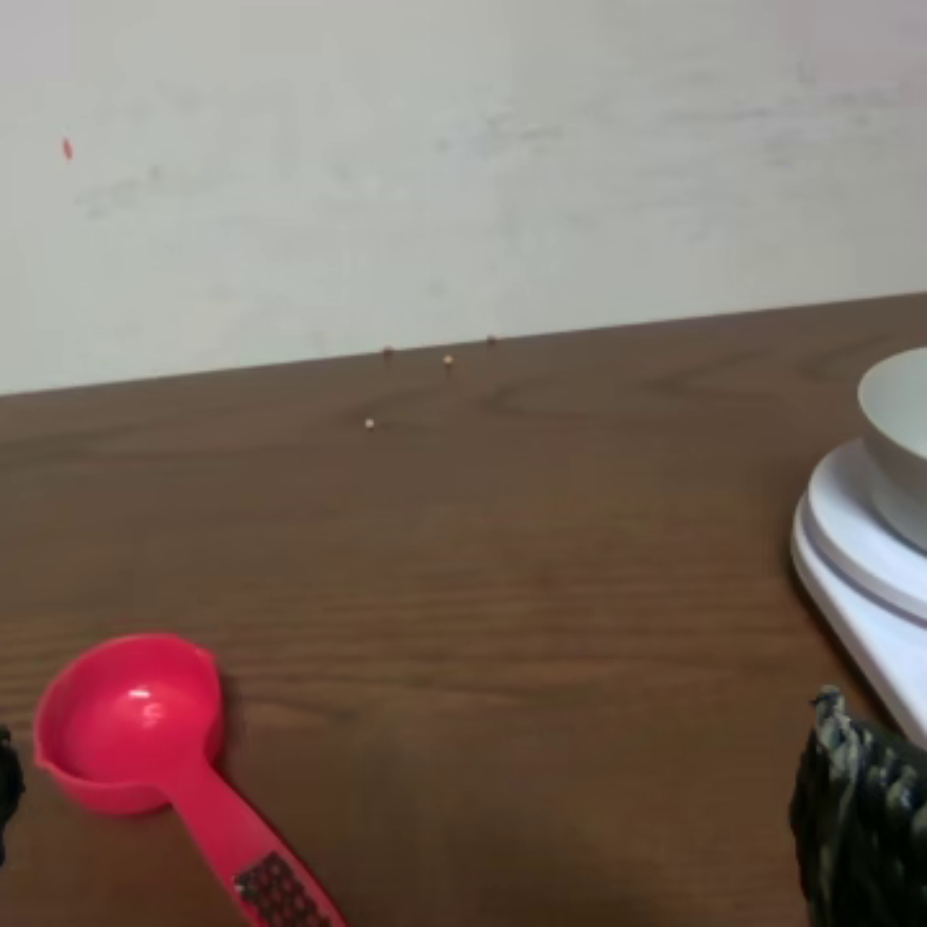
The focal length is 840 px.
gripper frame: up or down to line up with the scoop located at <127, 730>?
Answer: down
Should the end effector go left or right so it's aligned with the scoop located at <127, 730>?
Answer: left
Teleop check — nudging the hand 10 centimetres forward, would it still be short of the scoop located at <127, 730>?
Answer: yes
